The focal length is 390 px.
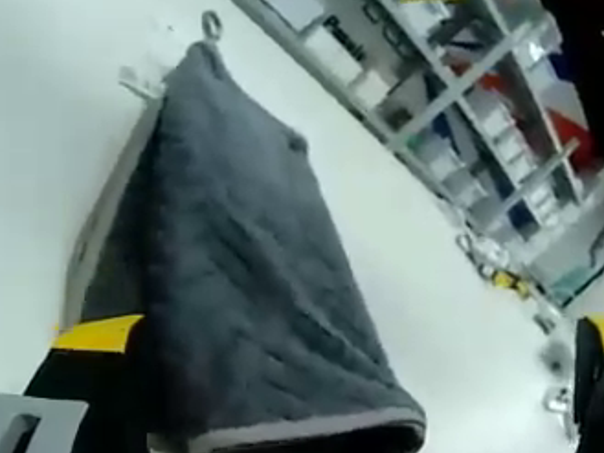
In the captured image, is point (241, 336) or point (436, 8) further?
point (436, 8)

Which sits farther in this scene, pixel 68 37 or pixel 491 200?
pixel 491 200

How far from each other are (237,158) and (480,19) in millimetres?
2804

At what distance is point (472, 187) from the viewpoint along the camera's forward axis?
3.142 m

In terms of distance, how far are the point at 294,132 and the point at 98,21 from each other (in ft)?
0.761

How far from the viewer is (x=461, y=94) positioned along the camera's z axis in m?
2.412

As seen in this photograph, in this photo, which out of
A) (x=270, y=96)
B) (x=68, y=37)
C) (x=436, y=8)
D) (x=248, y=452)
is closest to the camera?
(x=248, y=452)

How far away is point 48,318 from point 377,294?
310mm

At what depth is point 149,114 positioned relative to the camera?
254mm

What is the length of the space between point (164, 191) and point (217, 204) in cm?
3.3

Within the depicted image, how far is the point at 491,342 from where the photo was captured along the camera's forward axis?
584 millimetres

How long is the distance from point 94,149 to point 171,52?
220mm

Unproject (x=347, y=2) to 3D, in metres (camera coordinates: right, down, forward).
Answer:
(0.284, -1.523, 2.337)

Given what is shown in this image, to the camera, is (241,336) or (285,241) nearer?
(241,336)

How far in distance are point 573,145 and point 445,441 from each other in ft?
12.333

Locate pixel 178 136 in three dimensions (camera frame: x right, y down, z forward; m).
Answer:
(-0.075, -0.051, 0.223)

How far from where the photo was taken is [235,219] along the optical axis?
21.2cm

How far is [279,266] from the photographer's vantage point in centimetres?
21.6

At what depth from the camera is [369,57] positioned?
2.636 metres

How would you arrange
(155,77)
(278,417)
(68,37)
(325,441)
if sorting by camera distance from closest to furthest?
(278,417), (325,441), (68,37), (155,77)

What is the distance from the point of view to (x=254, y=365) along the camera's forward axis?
143 millimetres

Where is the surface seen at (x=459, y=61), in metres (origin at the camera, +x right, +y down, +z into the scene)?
(1.210, -1.257, 2.628)

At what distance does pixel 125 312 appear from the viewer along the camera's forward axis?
0.138 metres
